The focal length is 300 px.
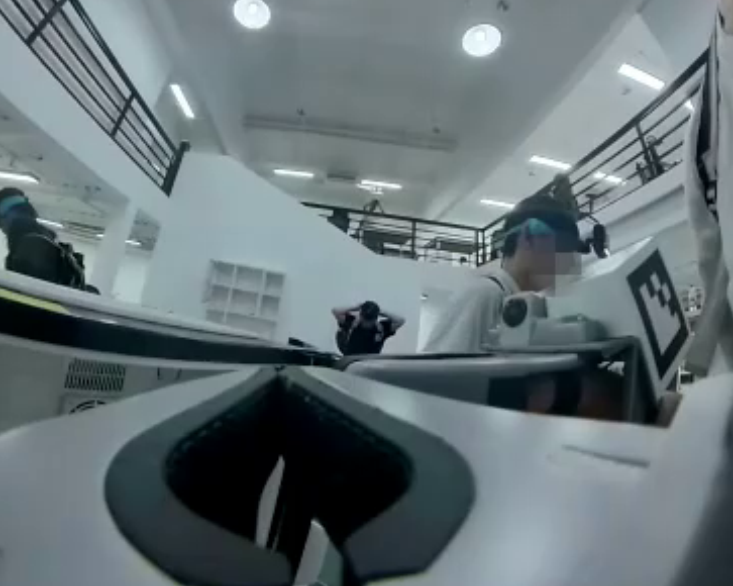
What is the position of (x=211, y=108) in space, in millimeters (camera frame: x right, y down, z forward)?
(-2995, -3667, 4730)

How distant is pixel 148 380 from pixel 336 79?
6.172 metres

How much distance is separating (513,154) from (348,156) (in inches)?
161.31

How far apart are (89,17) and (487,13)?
17.942 feet

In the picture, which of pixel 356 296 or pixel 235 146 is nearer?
pixel 356 296

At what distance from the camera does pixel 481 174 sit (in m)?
7.445

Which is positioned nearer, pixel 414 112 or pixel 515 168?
pixel 414 112

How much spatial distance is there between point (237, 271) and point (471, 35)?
4.627 m

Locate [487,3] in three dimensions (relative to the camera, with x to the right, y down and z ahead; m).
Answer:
(2.154, -4.052, 3.297)

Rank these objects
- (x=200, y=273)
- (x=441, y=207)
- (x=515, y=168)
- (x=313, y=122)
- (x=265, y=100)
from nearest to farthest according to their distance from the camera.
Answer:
(x=200, y=273), (x=265, y=100), (x=313, y=122), (x=515, y=168), (x=441, y=207)

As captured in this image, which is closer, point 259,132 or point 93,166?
point 93,166

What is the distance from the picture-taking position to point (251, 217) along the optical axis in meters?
4.140

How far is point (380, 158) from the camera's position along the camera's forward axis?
746.3 centimetres

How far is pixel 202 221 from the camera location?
399.1 cm

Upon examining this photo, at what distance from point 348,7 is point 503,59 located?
111.42 inches

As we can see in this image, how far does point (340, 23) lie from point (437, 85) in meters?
2.235

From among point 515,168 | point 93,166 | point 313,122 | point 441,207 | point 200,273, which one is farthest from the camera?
point 441,207

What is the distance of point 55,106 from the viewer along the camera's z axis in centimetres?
140.0

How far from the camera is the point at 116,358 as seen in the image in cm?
18.1

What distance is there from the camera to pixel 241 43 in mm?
3842

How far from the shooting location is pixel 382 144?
6.882 m

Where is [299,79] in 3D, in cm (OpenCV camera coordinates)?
(-111.8, -414.4, 488.0)

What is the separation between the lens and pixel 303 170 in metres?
8.131
